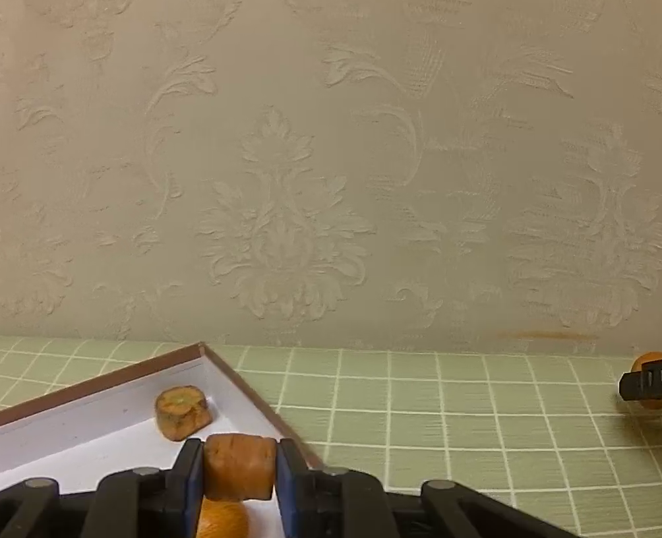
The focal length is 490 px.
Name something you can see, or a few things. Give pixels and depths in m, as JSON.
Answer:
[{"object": "green checked tablecloth", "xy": [452, 415], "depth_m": 0.299}, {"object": "white tray", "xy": [4, 448], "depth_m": 0.234}, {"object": "brownish-orange persimmon", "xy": [239, 467], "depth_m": 0.124}, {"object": "larger orange", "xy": [218, 531], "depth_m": 0.188}]

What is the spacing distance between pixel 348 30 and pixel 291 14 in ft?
0.129

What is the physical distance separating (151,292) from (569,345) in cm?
35.4

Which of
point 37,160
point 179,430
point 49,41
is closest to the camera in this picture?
point 179,430

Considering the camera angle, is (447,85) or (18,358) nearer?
(447,85)

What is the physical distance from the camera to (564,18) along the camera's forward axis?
0.935 feet

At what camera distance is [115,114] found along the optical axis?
0.336m

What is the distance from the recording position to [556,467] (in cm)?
25.1

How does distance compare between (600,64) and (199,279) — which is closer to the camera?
(600,64)

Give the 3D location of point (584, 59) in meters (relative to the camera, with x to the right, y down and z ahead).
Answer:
(0.186, -0.152, 0.295)

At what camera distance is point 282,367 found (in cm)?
35.0

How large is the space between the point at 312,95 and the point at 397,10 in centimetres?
8.5

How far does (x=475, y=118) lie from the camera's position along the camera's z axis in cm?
32.1

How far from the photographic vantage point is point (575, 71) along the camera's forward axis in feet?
0.982

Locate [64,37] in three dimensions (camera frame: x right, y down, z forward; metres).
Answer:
(-0.195, -0.189, 0.311)

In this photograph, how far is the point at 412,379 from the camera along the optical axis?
33.5 cm

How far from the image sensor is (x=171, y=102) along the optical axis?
0.331m

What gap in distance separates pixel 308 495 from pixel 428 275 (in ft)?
0.939
